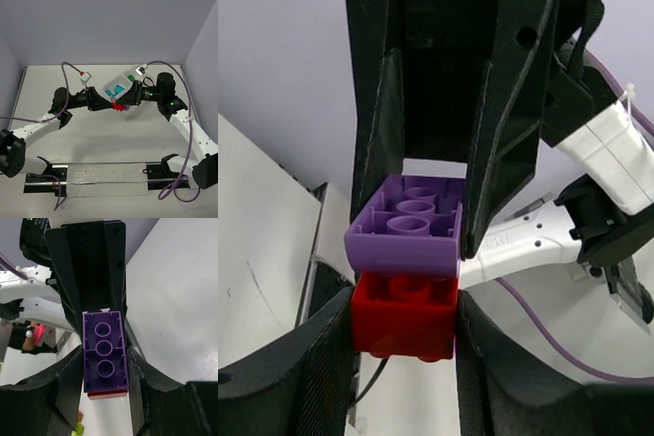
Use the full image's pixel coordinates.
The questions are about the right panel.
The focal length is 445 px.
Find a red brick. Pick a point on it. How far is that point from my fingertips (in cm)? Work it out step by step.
Where the fingertips would meet: at (404, 298), depth ≈ 14.9 cm
Red brick: at (405, 312), depth ≈ 13.0 cm
Forward = object depth - fingertip depth = 13.0 - 14.9 = -1.9 cm
Right of the fingertips ≈ 0.1 cm
Down from the fingertips ≈ 0.2 cm
Distance = √(forward² + right² + down²) = √((-1.9)² + 0.1² + 0.2²) = 1.9 cm
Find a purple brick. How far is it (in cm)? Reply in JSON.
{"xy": [405, 222], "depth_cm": 14.2}
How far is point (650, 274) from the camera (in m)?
1.10
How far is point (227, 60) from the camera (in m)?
0.61
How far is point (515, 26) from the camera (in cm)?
15.5
